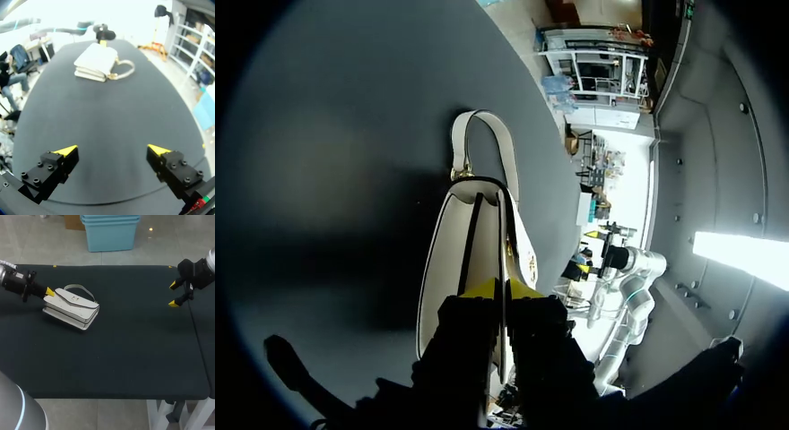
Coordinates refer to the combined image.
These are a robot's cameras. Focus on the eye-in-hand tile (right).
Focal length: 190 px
Between the strap at (503, 141) and the spot at (559, 104), the one that lies farther from the camera is the spot at (559, 104).
Between the spot at (541, 248) and the spot at (388, 153), the one that lies farther from the camera is the spot at (541, 248).
Between the spot at (485, 253) and the spot at (592, 111), the one that lies farther from the camera is the spot at (592, 111).
Between the spot at (415, 134) and the spot at (648, 246), the one that lies farther from the camera is the spot at (648, 246).
The actual distance between the strap at (503, 141) and the spot at (388, 153) is close to 0.16m.
